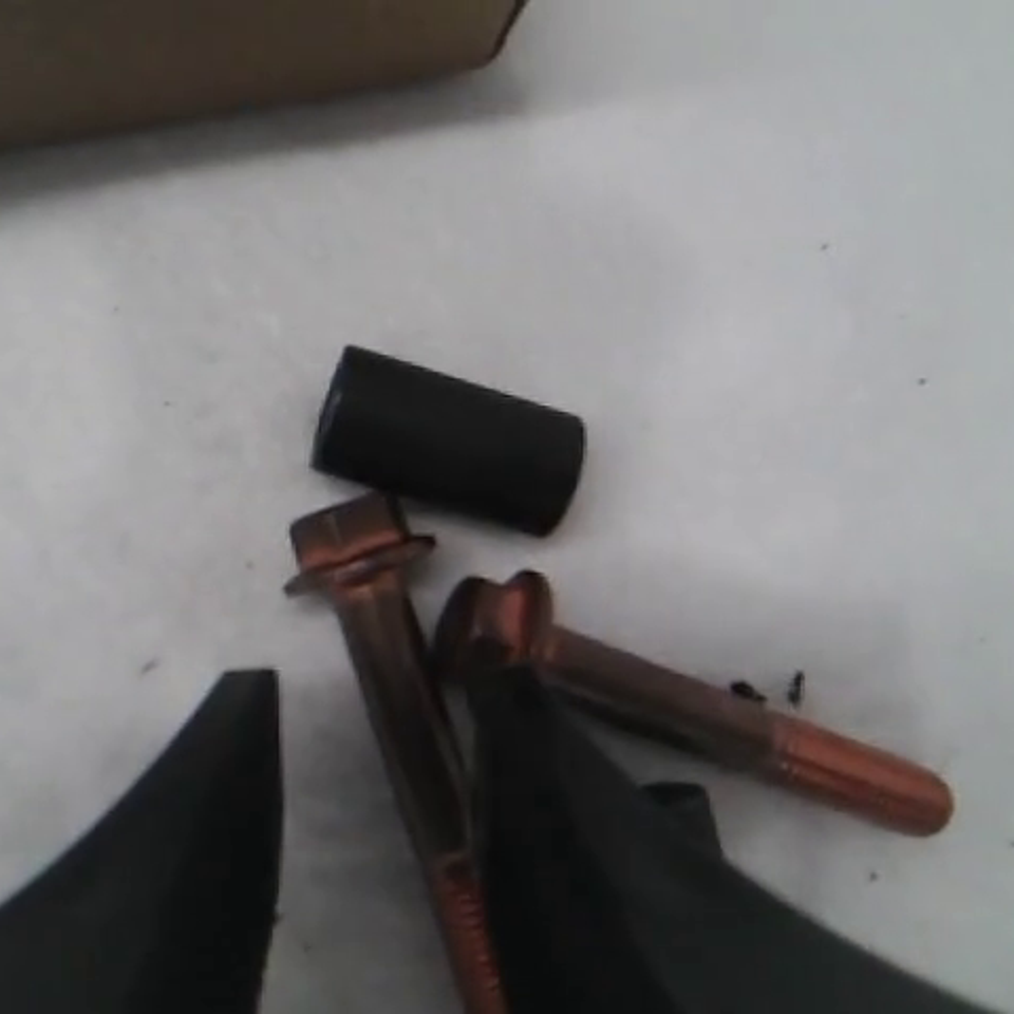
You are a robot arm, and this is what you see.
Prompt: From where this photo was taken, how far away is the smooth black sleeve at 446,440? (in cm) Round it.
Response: 14

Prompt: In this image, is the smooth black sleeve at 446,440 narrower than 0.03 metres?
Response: yes

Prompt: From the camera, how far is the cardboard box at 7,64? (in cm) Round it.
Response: 12

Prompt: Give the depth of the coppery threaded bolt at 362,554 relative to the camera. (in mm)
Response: 135

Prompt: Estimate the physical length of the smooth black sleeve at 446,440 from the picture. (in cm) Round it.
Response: 4

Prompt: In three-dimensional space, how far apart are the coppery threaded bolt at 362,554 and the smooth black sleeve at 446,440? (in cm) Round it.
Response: 2

